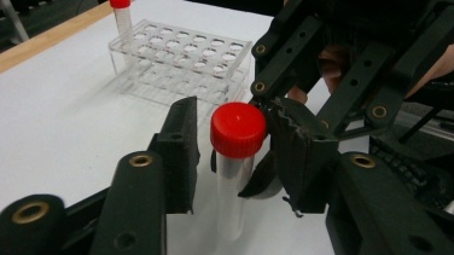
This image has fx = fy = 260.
Tell me how wide the red cap at column 238, row 125 is. (Unit: cm) Digits only.
Answer:
2.0
